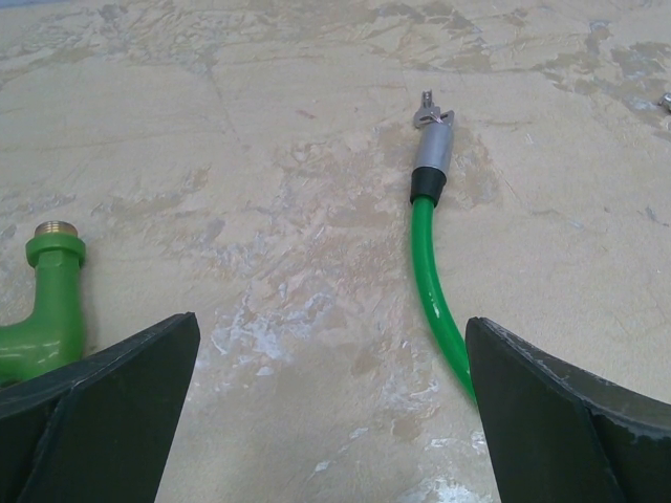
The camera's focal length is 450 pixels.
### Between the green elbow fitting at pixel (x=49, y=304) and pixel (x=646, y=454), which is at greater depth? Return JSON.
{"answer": "green elbow fitting at pixel (x=49, y=304)"}

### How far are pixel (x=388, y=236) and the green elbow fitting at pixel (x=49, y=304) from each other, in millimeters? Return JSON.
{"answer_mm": 180}

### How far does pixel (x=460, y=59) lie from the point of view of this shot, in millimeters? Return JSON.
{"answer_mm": 358}

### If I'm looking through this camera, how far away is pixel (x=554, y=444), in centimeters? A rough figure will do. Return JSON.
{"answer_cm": 8}

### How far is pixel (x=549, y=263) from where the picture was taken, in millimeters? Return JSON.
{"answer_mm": 259}

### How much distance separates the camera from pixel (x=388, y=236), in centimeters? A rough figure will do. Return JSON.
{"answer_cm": 27}

